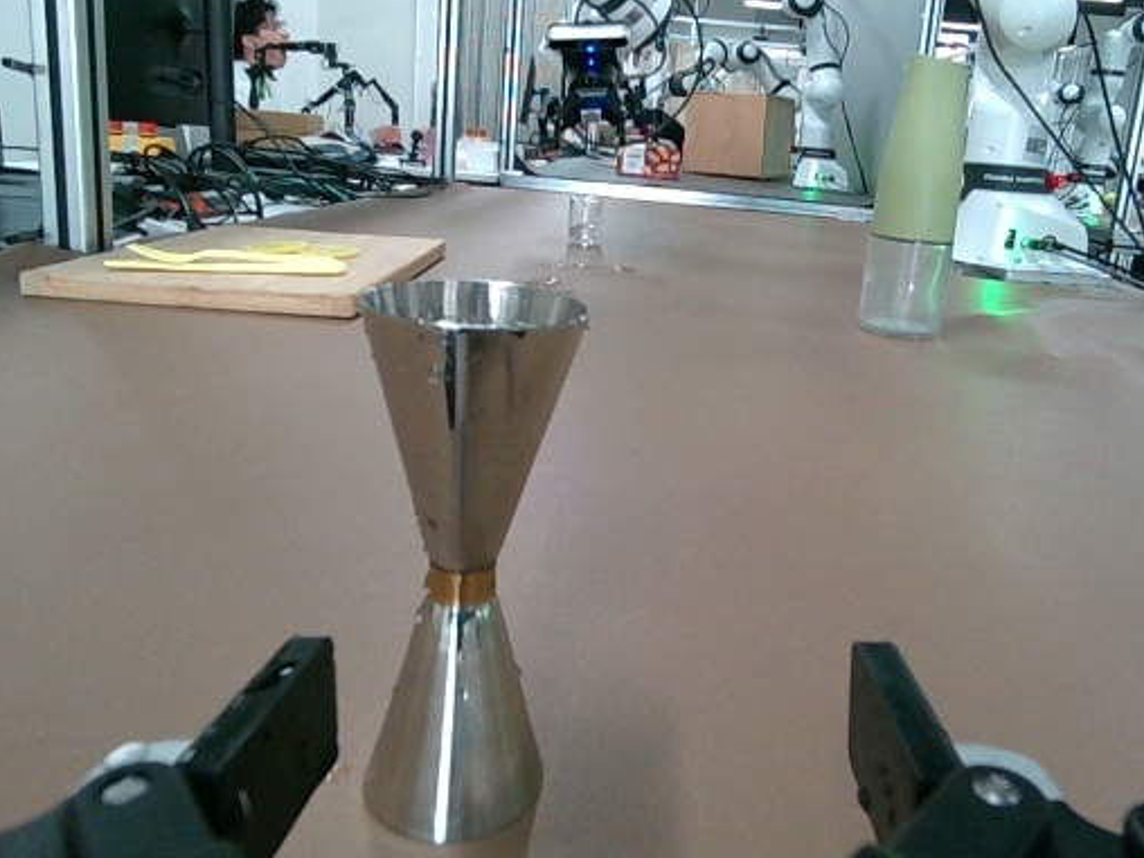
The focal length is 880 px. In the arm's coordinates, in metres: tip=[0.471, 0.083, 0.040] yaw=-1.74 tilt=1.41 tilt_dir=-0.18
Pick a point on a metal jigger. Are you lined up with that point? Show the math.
Metal jigger: pixel (471, 352)
Spot straight below the gripper: below the image
Gap right in the image ≈ -0.027 m
Gap up in the image ≈ 0.013 m
Image right, in the arm's axes = (cos(yaw), sin(yaw)) = (cos(-1.74), sin(-1.74)) = (-0.168, -0.986)
Image up, in the arm's axes = (-sin(yaw), cos(yaw)) = (0.986, -0.168)
Move = gap right × image right + gap up × image up = -0.027 × (-0.168, -0.986) + 0.013 × (0.986, -0.168) = (0.017, 0.024) m
Goal = tip + move = (0.471, 0.083) + (0.017, 0.024) = (0.488, 0.107) m
Distance to move = √(0.017² + 0.024²) = 0.029 m
Lined up (within 0.02 m)? 0.029 ≥ 0.02, so no
